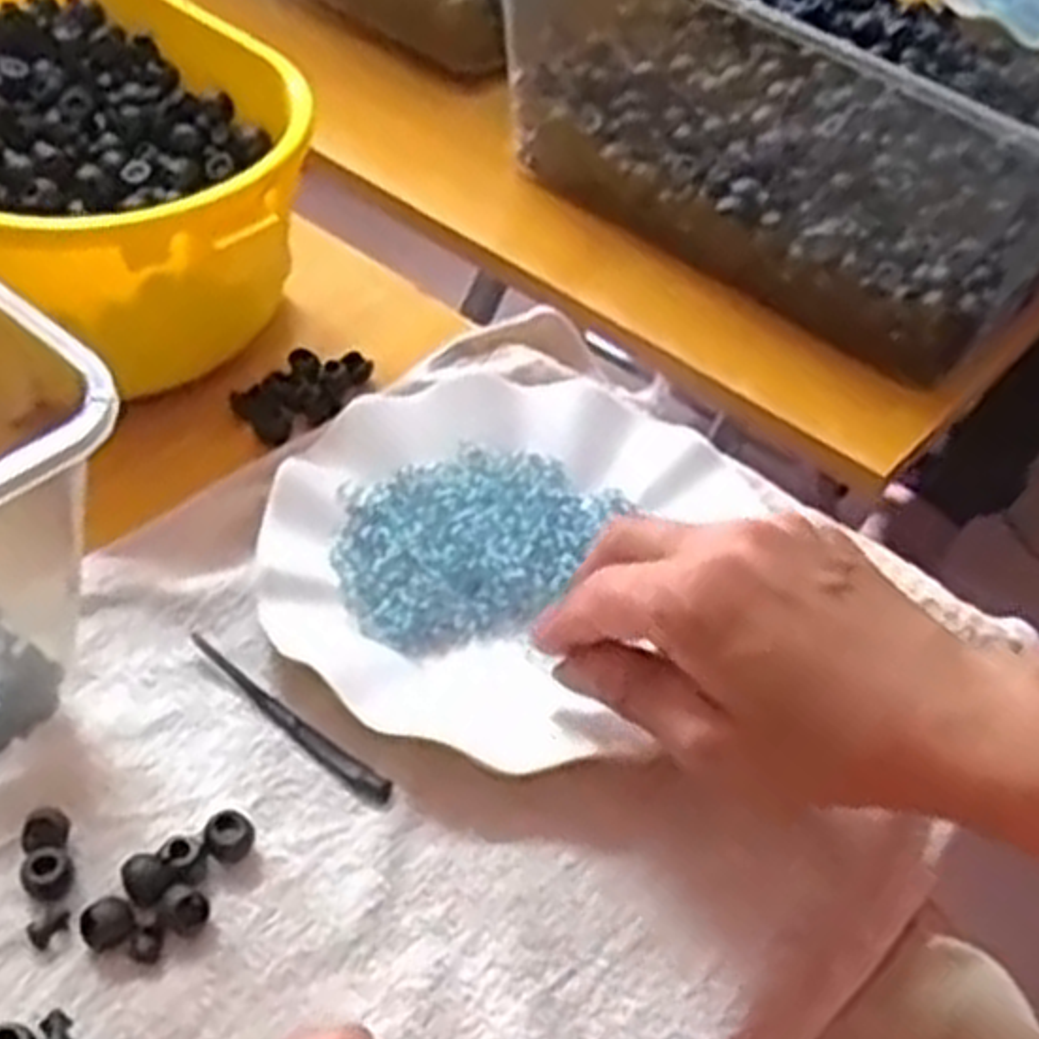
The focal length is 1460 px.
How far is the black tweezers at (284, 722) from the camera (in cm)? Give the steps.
Edges: (194, 645), (392, 799)
Real span parallel to the image plane ≈ 8.4 cm
Span in the image = √((392 − 194)² + (799 − 645)²) = 251 px
Distance = focal length × real span ÷ span in the image = 1460 × 8.4 ÷ 251 = 48.9 cm
